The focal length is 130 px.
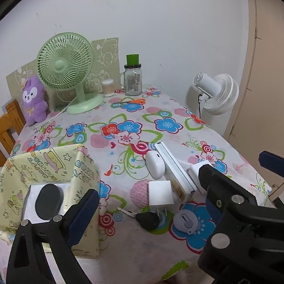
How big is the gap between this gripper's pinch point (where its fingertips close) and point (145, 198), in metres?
0.107

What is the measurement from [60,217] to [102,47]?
0.666 metres

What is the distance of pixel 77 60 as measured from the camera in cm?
33.1

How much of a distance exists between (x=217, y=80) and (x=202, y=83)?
0.490ft

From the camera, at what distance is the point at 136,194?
22.6 centimetres

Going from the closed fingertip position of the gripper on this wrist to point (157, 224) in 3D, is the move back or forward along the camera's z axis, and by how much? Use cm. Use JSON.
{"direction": "forward", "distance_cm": 5.1}

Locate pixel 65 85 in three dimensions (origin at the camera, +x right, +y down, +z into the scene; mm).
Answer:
(-268, -199, 381)

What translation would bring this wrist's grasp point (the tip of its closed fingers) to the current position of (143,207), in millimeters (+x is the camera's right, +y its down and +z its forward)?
(-6, 64, 80)

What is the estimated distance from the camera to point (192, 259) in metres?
0.130

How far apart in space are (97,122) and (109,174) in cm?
21.8

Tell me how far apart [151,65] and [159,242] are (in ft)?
2.439

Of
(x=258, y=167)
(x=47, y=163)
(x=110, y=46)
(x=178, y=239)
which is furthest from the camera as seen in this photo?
(x=258, y=167)

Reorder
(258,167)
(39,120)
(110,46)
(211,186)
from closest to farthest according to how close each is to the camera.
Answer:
1. (211,186)
2. (39,120)
3. (110,46)
4. (258,167)

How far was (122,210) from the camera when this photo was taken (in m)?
0.202

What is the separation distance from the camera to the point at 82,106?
484mm

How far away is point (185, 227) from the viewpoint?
0.165 m

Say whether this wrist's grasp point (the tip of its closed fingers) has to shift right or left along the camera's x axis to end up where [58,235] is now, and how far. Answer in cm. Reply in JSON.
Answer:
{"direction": "left", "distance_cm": 5.8}

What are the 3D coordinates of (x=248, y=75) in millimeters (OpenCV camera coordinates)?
(886, -597, 775)

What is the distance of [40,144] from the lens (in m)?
0.353

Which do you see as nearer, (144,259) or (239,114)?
(144,259)

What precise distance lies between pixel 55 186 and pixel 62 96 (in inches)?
20.68

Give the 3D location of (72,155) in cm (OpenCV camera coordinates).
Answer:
(-11.1, 2.0, 19.2)

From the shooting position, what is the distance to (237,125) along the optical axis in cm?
106.9

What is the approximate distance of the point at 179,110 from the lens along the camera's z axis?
1.492 feet

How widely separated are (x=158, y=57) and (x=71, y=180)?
2.347ft

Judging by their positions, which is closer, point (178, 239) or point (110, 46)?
point (178, 239)
